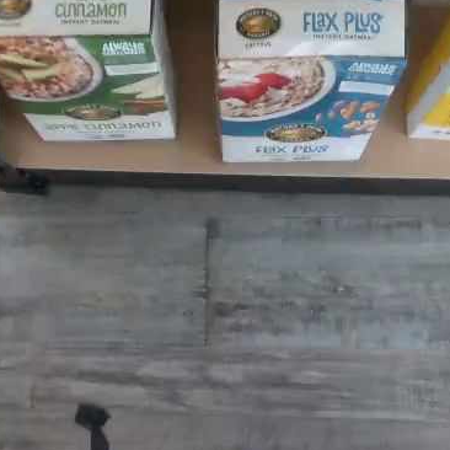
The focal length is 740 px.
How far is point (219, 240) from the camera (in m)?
0.770
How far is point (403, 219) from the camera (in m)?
0.758
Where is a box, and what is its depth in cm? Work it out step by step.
Position in the image: (310, 75)
Opposite edges: (218, 78), (398, 78)
Span in pixels = 398 - 218 = 180 px
Real span ≈ 12.3 cm
Depth = focal length × real span / span in pixels = 740 × 12.3 / 180 = 50.6 cm
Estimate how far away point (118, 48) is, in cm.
50.9
